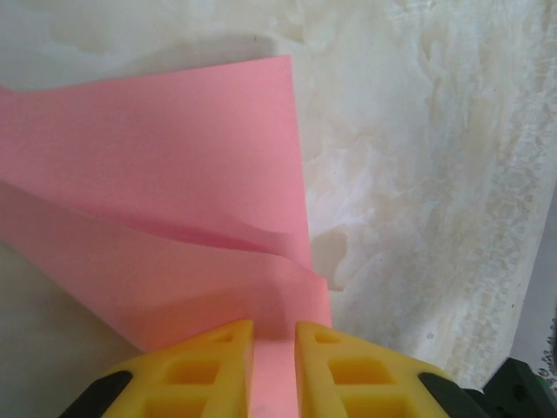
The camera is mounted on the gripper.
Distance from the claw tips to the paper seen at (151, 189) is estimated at 0.052 m.
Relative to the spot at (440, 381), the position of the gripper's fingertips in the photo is higher.
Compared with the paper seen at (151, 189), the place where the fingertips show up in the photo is lower.
